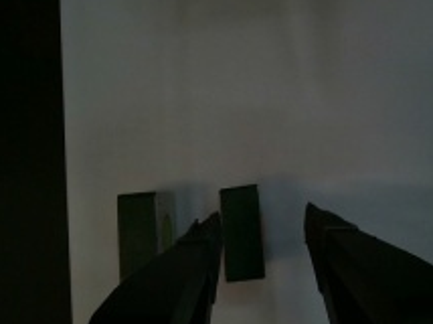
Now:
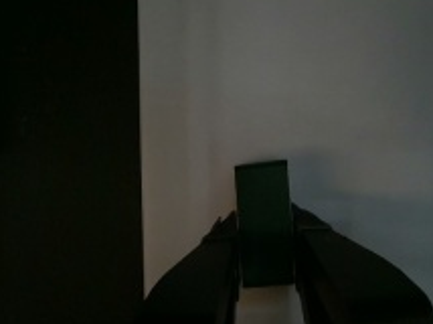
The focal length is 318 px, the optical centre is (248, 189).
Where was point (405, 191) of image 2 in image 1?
[270, 200]
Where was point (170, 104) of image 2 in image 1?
[89, 148]
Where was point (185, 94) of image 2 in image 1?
[100, 139]
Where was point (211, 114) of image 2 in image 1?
[121, 153]
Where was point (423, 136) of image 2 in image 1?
[281, 157]
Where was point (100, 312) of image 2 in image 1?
[35, 322]
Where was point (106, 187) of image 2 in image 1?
[39, 217]
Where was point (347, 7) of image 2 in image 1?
[218, 66]
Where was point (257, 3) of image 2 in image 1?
[153, 67]
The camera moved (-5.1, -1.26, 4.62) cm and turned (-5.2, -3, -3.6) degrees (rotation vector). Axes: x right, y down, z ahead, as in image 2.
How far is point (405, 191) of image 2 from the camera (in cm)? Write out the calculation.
In image 1: (270, 200)
Lens distortion: small
Corrected for the turn = (270, 200) rotated by (5.2, 3, 3.6) degrees = (287, 173)
Parallax in x = 287 - 405 = -118 px
Pixels from centre = 287 - 248 = 39 px
Depth = (focal length · move right - pixels from centre · move ahead) / parallax = (318 · (-5.1) - 39 · 4.62) / (-118) = (-1621.8 - 180.18) / (-118) = -1801.98 / (-118) = 15.3 cm
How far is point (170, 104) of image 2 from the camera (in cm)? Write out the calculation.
In image 1: (89, 148)
Lens distortion: small, but non-square pixels can throw off triangulation
Estimated depth ≈ 16.0 cm
